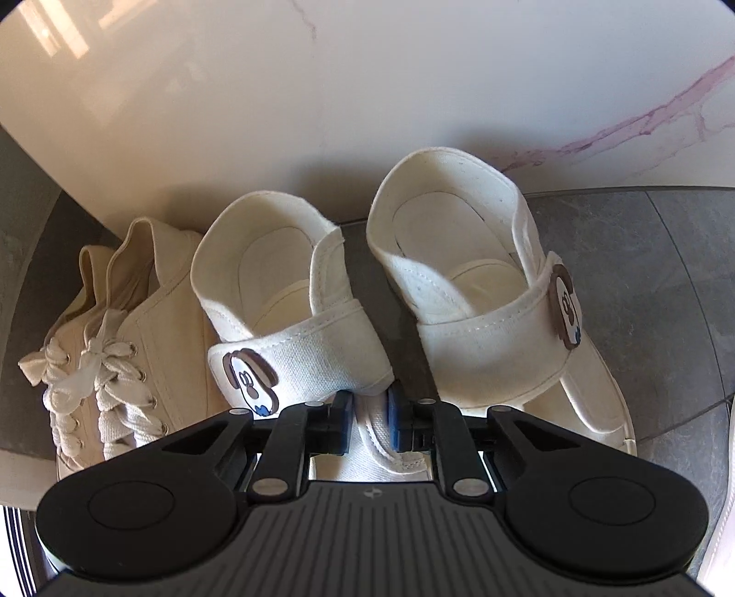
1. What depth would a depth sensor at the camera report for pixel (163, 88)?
Approx. 13.4 cm.
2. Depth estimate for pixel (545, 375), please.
Approx. 12.0 cm.
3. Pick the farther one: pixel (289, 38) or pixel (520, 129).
Pixel (520, 129).
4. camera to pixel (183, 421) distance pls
Approx. 16.0 cm.
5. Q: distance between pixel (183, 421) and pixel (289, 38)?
Approx. 20.5 cm.
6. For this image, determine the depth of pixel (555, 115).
Approx. 17.4 cm.
